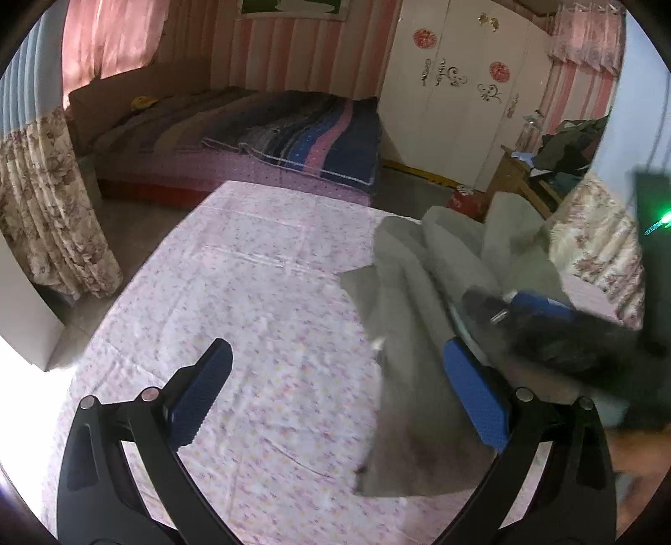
Input: How far from the camera would you say the spot at (495, 89) is in millimeters? Roughly is fine.
Output: 1654 millimeters
Input: I need to know if the floral pink sheet @ (235, 294) is closer than 200 millimeters to the camera.
Output: nope
Input: What depth would a depth sensor at the camera report for the spot at (160, 257) in millimeters? Roughly is fine.
Output: 295 millimeters
